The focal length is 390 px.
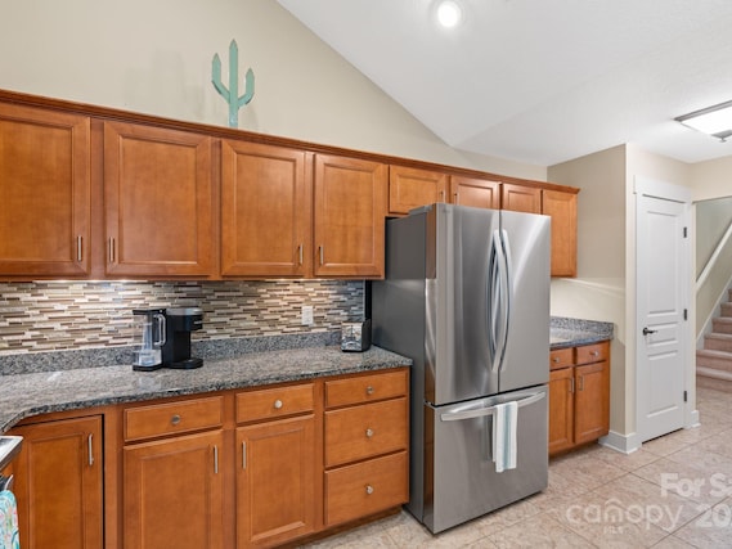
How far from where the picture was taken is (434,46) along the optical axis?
94.1 inches

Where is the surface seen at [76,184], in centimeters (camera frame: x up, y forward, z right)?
(41, 181, -130)

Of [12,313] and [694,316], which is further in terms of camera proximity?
[694,316]

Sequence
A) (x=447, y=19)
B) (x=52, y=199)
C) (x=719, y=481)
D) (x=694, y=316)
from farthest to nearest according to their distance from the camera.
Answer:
(x=694, y=316), (x=719, y=481), (x=447, y=19), (x=52, y=199)

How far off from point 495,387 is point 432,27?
216cm

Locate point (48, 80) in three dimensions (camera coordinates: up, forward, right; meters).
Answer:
(1.00, 2.08, -1.63)

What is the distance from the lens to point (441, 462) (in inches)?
83.8

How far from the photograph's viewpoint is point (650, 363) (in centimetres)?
320

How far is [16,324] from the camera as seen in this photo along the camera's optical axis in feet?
6.53

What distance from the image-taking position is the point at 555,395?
9.28 ft

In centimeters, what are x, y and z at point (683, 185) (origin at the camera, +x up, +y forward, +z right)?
(83, 350, 296)

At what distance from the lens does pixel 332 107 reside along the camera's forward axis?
278 cm

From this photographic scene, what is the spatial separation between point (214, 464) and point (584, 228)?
10.9ft

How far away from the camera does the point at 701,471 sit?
271 cm

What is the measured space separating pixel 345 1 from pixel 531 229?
180 centimetres

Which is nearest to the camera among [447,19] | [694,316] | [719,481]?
[447,19]

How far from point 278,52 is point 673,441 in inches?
172

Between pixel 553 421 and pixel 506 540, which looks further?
pixel 553 421

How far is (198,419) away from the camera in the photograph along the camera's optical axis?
1.79 m

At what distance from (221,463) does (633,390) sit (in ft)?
10.2

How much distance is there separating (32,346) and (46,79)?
53.9 inches

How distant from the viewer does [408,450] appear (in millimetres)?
2271

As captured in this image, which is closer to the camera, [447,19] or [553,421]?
[447,19]
